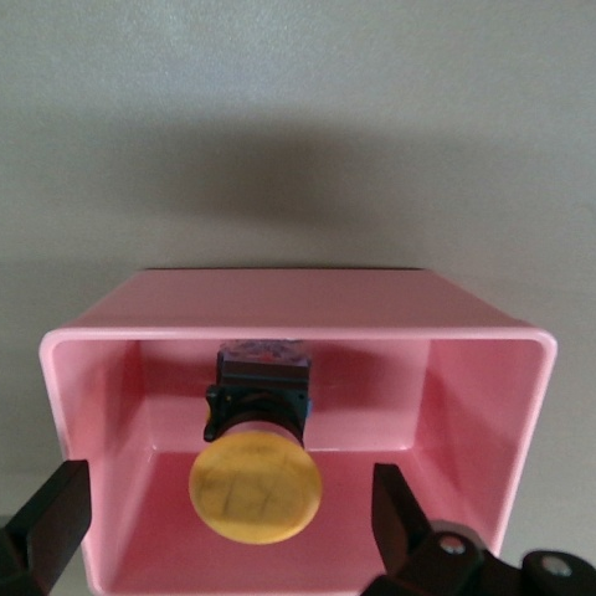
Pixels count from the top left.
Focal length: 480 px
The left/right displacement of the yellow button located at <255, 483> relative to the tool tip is 7 mm right.
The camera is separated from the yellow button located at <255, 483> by 132 mm.
